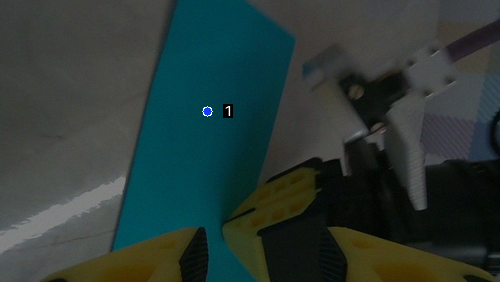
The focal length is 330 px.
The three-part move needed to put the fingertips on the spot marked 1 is 0.027 meters left, 0.004 meters up and 0.082 meters forward.
